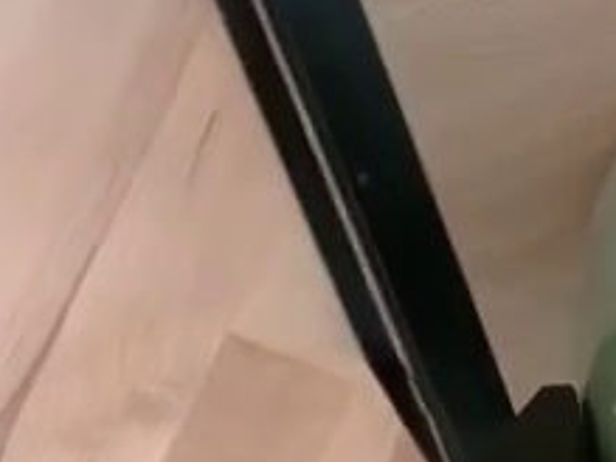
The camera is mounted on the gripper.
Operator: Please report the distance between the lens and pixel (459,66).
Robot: Around 15.9 cm.
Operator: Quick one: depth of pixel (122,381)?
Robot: About 31.5 cm.
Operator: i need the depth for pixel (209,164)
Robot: 30.7 cm.
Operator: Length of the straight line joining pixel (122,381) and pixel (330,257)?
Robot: That's roughly 7.7 cm.
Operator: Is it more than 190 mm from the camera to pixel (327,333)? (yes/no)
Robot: Yes.
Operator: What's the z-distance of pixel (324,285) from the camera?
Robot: Depth: 31.5 cm.
